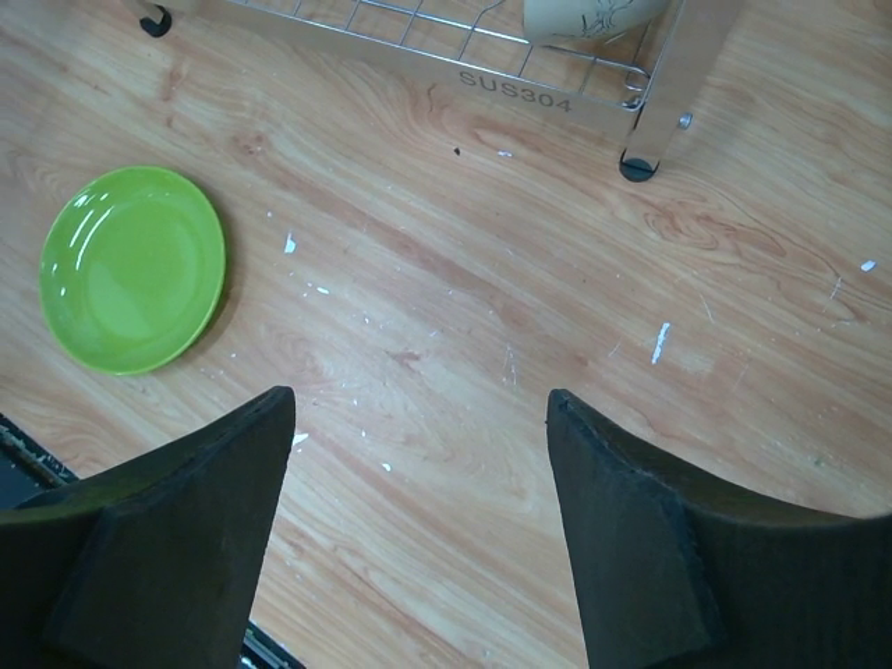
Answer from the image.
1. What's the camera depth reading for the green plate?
Around 39.5 cm.
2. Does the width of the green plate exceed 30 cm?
nope
